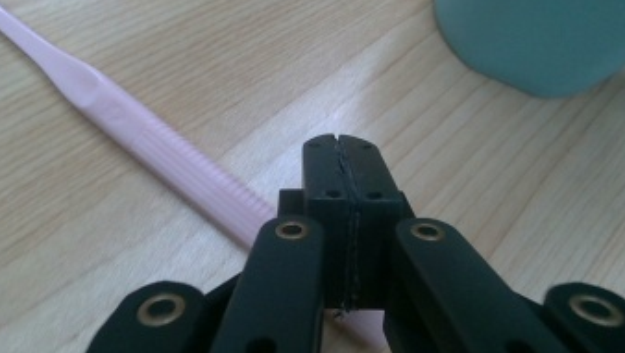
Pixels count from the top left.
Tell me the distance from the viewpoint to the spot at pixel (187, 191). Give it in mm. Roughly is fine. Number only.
110
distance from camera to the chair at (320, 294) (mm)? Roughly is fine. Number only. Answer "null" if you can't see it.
null
